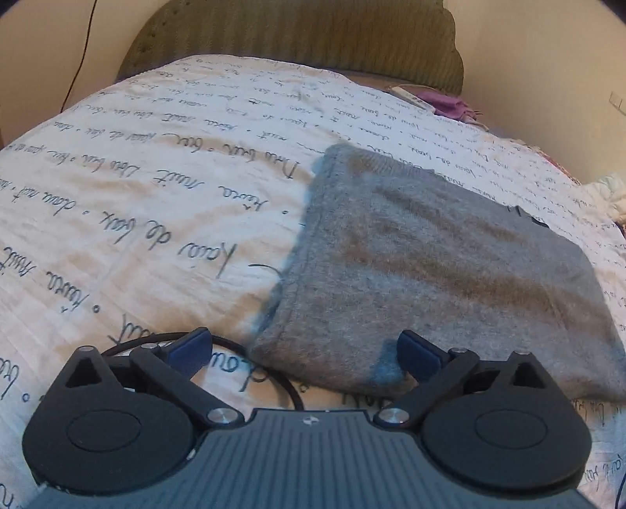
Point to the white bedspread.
(x=137, y=204)
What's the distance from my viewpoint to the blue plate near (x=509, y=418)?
There isn't a blue plate in this view.
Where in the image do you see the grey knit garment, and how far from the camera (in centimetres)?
(x=430, y=266), 19.7 cm
